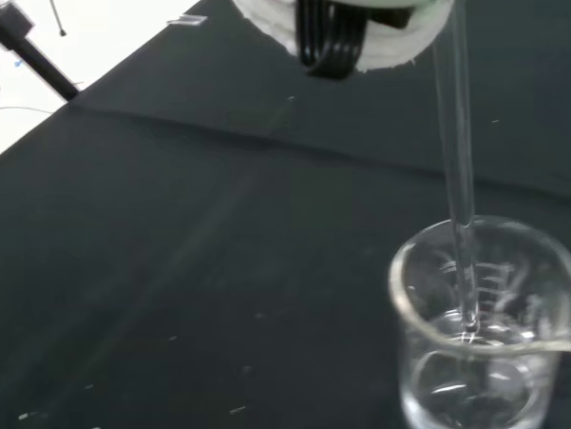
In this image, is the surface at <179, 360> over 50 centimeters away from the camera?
No
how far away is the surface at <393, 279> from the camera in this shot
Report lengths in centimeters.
23.0
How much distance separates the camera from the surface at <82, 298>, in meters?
0.387
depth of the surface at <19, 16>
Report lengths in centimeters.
57.9
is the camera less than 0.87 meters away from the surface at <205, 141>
Yes
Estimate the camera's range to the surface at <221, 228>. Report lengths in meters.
0.413
